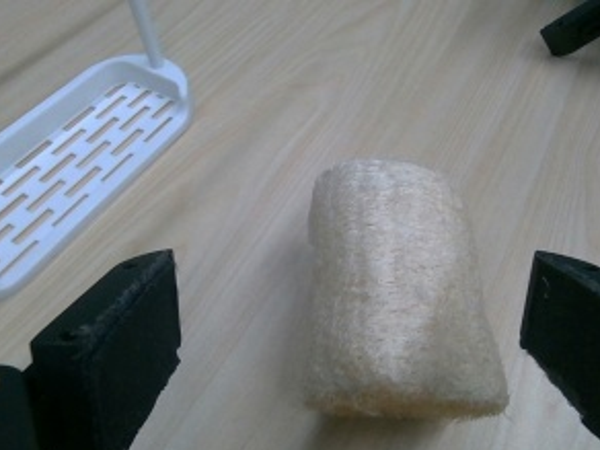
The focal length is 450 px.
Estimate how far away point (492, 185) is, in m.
0.230
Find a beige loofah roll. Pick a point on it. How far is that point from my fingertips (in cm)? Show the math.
Where the fingertips would meet: pixel (350, 276), depth ≈ 11.4 cm
Beige loofah roll: pixel (403, 358), depth ≈ 12.0 cm
Ahead = object depth − fingertip depth = 12.0 − 11.4 = 0.6 cm
Right of the fingertips ≈ 1.5 cm
Down from the fingertips ≈ 2.2 cm
Distance = √(ahead² + right² + down²) = √(0.6² + 1.5² + 2.2²) = 2.7 cm
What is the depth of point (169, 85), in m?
0.249
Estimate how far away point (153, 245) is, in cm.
20.7
